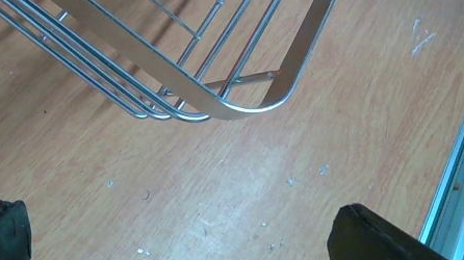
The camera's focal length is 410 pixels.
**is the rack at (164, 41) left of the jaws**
yes

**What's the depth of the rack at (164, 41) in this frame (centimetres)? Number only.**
25

